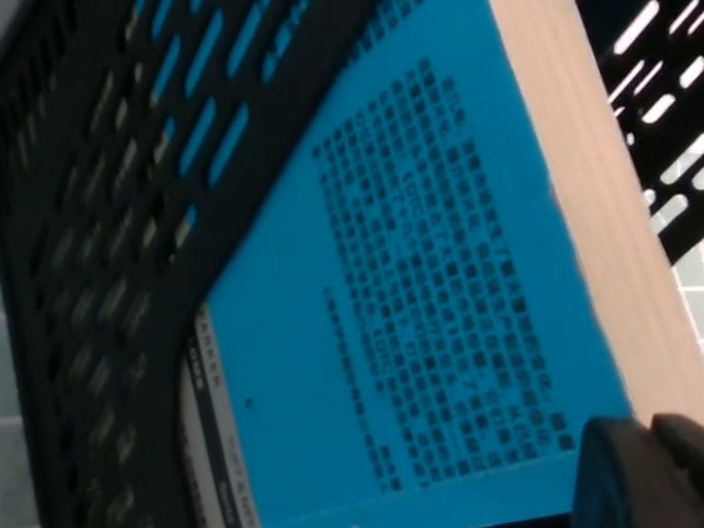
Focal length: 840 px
Depth-wise, of the spot at (85, 205) and the spot at (234, 288), the nearer is the spot at (234, 288).
Along the camera's viewing axis, the spot at (83, 88) is 27.8 centimeters out.
The Euclidean distance from the spot at (85, 205) to the spot at (81, 509) measures 10.1 centimeters.
The camera depth at the spot at (264, 494) is 19.8 centimeters.
Between the spot at (43, 373) and the spot at (535, 76), the distance is 23.1 centimeters.
Between the spot at (535, 76) and the spot at (81, 509), the more distant from the lens is the spot at (81, 509).
The depth of the spot at (43, 373) is 30.9 centimeters.
